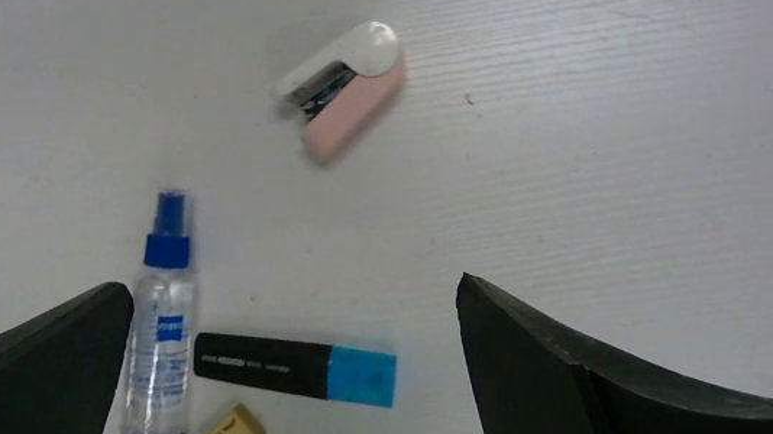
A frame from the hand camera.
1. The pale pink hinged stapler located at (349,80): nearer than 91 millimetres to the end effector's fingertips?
No.
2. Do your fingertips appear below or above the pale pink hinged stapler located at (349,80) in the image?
Below.
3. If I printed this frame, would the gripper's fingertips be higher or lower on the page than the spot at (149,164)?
Lower.
